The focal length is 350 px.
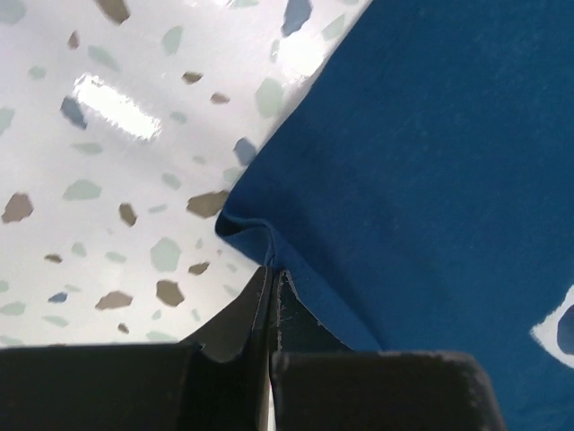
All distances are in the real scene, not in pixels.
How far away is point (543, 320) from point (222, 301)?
25.9cm

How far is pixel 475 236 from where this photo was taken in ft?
0.783

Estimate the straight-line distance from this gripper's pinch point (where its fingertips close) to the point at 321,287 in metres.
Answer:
0.086

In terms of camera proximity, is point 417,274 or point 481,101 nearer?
point 481,101

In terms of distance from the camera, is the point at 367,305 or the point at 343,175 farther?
the point at 367,305

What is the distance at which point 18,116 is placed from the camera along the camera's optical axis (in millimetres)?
168

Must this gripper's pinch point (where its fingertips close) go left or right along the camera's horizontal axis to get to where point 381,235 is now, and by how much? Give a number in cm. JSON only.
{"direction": "right", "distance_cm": 6.5}

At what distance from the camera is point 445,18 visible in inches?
7.06

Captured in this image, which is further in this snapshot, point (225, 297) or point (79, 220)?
point (225, 297)

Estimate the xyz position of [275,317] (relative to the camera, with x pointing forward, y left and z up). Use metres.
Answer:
(0.092, 0.005, -0.026)

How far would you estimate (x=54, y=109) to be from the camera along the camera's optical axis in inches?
6.65

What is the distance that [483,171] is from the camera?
21.9 cm

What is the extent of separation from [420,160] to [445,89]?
4.1cm

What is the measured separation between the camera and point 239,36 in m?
0.169

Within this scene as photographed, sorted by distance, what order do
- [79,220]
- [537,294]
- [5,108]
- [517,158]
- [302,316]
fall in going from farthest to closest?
[537,294] → [517,158] → [79,220] → [5,108] → [302,316]

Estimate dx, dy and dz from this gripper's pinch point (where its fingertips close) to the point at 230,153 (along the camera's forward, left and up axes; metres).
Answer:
(0.043, 0.026, 0.060)

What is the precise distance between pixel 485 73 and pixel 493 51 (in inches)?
0.44

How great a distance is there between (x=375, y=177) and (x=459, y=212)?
0.220ft

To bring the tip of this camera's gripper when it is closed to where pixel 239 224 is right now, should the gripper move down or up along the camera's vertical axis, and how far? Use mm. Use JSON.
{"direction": "up", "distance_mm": 21}

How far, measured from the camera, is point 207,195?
0.653ft

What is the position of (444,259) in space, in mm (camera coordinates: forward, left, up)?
(242, -105, -29)

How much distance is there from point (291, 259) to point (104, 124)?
124mm

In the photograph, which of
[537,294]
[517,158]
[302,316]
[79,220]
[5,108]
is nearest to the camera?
[302,316]

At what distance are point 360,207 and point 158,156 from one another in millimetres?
120

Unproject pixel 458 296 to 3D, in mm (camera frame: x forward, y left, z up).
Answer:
(257, -123, -58)

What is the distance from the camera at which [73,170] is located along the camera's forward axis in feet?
0.596

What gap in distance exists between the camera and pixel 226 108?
0.596 ft
